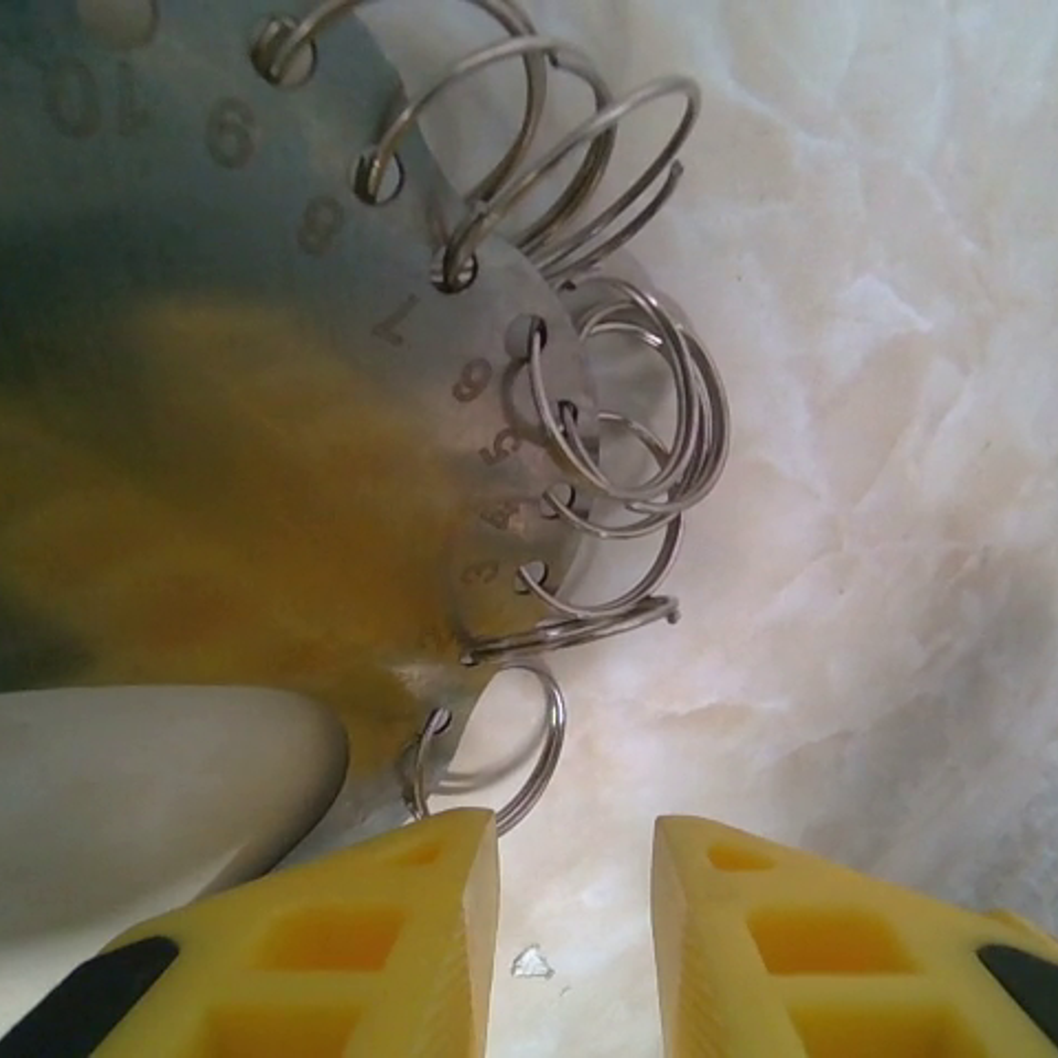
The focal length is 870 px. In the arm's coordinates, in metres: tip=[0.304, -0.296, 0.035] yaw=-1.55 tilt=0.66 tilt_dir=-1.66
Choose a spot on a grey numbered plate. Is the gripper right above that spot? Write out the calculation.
Grey numbered plate: at (199, 439)
Where the gripper would land: (483, 753)
Error right in the picture ≈ -0.025 m
Error up in the picture ≈ 0.051 m
Picture right, in the arm's axes = (cos(yaw), sin(yaw)) = (cos(-1.55), sin(-1.55)) = (0.021, -1.000)
Picture up, in the arm's axes = (-sin(yaw), cos(yaw)) = (1.000, 0.021)
Move = error right × picture right + error up × picture up = -0.025 × (0.021, -1.000) + 0.051 × (1.000, 0.021) = (0.050, 0.026) m
Target = tip + move = (0.304, -0.296) + (0.050, 0.026) = (0.354, -0.270) m
Length of the move = √(0.050² + 0.026²) = 0.056 m
Lined up (within 0.02 m)? 0.056 ≥ 0.02, so no
